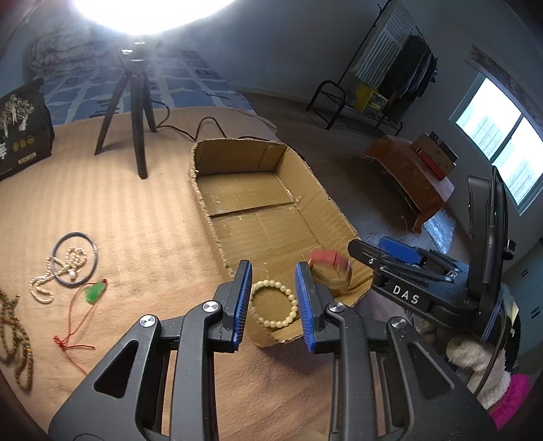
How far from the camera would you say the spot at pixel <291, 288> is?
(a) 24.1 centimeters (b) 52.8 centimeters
a
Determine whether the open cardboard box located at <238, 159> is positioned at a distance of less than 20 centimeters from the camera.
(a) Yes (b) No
b
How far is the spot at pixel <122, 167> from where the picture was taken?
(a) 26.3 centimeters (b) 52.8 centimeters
a
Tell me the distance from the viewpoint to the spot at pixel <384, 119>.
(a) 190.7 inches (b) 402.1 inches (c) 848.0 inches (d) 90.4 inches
d
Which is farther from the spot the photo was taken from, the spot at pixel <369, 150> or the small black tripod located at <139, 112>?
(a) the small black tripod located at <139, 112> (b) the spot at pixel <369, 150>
b
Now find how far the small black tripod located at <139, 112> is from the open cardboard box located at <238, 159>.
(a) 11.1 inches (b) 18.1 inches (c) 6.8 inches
c
